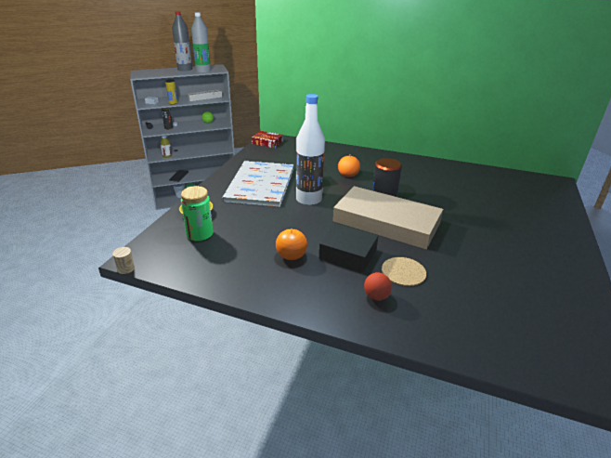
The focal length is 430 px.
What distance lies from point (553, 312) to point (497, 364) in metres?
0.21

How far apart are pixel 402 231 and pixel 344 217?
156 mm

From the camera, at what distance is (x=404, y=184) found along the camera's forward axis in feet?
4.40

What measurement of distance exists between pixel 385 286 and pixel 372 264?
5.39 inches

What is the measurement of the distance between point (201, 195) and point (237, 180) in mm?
307

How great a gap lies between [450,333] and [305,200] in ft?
1.80

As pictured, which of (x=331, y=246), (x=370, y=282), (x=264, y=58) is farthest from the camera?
(x=264, y=58)

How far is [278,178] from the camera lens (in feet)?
4.33

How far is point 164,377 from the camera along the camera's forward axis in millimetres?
1732

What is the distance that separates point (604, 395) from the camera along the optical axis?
0.74 metres

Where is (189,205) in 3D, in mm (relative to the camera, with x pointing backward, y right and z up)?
(-1005, -274, 56)

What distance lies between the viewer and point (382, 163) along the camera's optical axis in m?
1.21

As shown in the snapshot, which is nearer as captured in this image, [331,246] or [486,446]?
[331,246]

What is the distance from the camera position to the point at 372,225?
3.613 feet

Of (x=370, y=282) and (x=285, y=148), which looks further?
(x=285, y=148)

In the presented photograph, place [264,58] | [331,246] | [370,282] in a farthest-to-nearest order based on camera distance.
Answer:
[264,58], [331,246], [370,282]

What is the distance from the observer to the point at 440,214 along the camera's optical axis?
1.11 meters

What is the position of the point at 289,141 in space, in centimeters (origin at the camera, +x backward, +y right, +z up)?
(-161.0, -6.2, 33.1)

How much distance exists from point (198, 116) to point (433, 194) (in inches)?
75.19

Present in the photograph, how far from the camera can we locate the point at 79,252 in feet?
7.87

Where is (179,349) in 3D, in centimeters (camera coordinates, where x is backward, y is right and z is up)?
(-185.0, -54.3, -51.9)

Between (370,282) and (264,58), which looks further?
(264,58)

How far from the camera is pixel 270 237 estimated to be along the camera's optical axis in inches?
42.90
